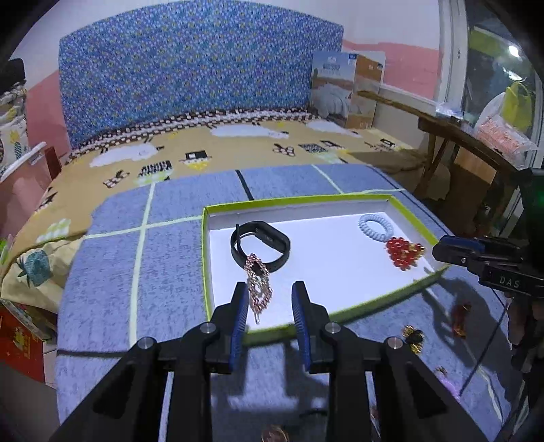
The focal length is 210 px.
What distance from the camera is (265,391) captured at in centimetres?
12.0

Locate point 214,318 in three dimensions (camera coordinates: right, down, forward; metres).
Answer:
(-0.025, 0.038, 0.086)

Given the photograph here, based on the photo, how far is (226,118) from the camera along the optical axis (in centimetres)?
106.0

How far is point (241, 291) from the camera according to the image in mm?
109

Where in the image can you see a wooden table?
(459, 133)

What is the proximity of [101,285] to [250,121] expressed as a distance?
109.7 centimetres

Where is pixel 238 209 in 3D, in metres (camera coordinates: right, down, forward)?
(-0.035, -0.028, 0.242)

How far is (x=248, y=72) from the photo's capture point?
103.1 cm

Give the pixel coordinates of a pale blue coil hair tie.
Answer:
(374,228)

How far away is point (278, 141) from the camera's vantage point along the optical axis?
2.505ft

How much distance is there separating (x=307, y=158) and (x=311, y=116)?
2.799 ft

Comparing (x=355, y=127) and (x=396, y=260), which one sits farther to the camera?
(x=355, y=127)

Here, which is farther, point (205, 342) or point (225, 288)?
point (225, 288)

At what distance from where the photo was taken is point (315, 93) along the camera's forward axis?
120.7cm

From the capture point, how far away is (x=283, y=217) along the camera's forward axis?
26.3 centimetres

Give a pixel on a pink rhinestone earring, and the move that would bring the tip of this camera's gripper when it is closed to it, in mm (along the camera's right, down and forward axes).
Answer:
[260,289], offset (-7, 12, 41)

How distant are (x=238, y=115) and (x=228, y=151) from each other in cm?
63.3

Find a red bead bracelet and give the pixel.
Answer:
(403,253)

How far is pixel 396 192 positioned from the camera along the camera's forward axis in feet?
1.194

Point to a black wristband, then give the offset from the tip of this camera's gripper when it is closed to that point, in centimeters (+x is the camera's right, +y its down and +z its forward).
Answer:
[262,245], offset (-0.7, -2.2, 10.2)

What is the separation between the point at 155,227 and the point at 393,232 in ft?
1.065

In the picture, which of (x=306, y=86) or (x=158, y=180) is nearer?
(x=158, y=180)
